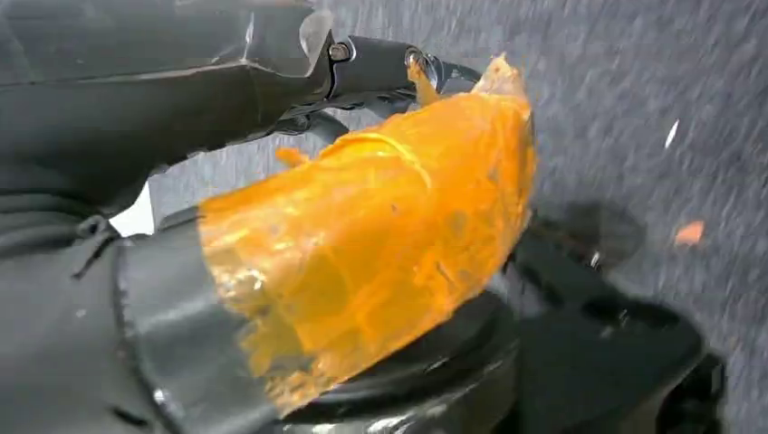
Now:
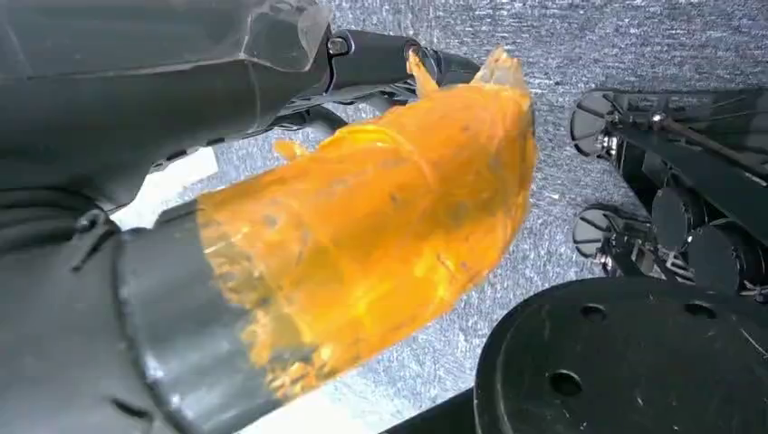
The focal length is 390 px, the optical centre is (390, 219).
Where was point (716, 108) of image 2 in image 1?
[572, 216]
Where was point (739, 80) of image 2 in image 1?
[584, 196]
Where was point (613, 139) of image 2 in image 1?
hidden
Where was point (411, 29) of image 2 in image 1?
hidden
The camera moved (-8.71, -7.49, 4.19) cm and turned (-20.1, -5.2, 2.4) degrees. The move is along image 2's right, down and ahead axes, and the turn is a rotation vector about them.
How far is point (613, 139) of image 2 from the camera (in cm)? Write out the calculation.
Same point in image 1: hidden, so can't triangulate
Estimated depth ≈ 50.6 cm
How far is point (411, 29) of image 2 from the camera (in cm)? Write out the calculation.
Same point in image 1: hidden, so can't triangulate
Estimated depth ≈ 70.6 cm
